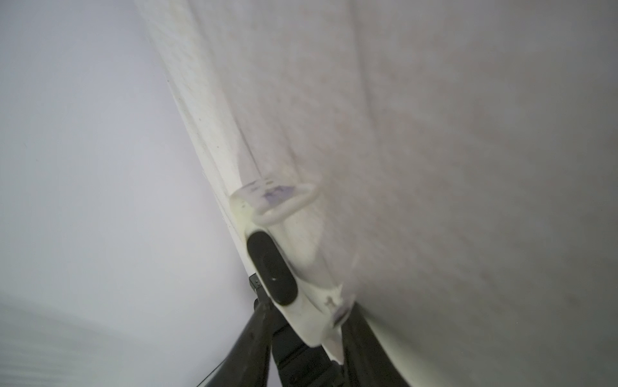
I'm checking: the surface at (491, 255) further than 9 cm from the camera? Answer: no
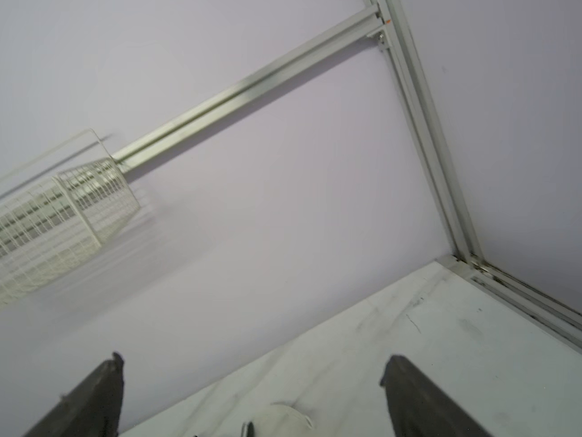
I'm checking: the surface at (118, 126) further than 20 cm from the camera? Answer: yes
